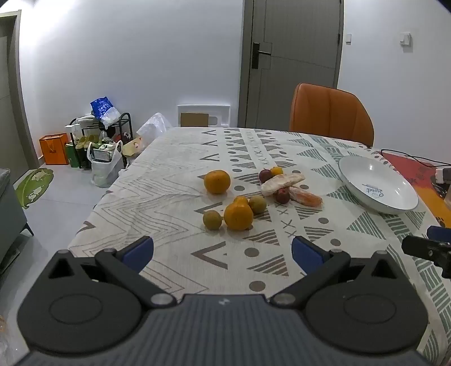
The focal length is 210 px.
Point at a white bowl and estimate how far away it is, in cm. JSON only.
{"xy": [375, 184], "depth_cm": 40.1}
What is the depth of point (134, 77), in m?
1.595
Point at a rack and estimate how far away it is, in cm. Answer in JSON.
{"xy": [126, 118], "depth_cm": 175.1}
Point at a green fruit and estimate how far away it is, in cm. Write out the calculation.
Pixel: (212, 219)
Edges: (202, 220), (221, 220)
Size in pixels = 221 - 202 = 19 px
Real size ≈ 2.6 cm
Depth = focal length × real size / size in pixels = 210 × 2.6 / 19 = 28.7 cm
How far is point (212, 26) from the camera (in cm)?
136.1
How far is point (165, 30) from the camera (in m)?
1.369
